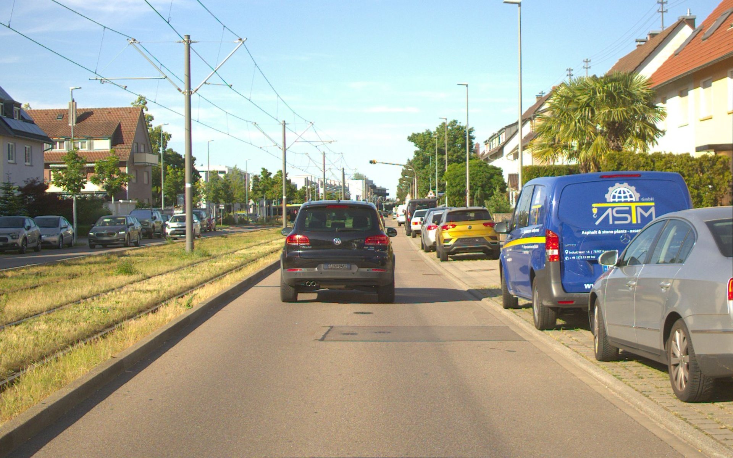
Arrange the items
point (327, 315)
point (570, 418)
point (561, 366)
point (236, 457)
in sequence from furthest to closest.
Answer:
point (327, 315) > point (561, 366) > point (570, 418) > point (236, 457)

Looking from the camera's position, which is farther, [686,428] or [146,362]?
[146,362]

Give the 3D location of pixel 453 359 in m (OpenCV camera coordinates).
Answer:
(0.90, 1.34, 13.07)

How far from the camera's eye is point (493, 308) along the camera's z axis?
65.6 ft

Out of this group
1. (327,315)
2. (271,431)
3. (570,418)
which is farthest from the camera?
(327,315)

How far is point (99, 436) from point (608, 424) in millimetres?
3516

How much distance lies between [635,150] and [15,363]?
2893 centimetres

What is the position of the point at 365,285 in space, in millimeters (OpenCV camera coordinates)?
(24, 936, 20097)

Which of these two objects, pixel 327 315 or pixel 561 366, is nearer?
pixel 561 366

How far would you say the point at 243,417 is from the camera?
31.3 ft

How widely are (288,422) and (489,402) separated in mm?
1820

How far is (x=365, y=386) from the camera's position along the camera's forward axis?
11119 millimetres

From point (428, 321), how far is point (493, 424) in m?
8.24

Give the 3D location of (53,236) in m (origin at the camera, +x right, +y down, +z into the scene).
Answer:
(-13.43, 0.54, 56.51)

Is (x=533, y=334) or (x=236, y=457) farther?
(x=533, y=334)

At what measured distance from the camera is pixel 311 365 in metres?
12.6

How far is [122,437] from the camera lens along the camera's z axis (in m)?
8.75

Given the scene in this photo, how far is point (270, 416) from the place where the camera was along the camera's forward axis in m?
9.50

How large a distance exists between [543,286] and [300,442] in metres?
8.22

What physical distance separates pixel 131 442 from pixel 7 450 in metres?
1.04

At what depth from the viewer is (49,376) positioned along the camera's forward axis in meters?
10.8

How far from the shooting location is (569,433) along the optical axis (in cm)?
884

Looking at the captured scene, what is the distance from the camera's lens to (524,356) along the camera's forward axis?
1335cm
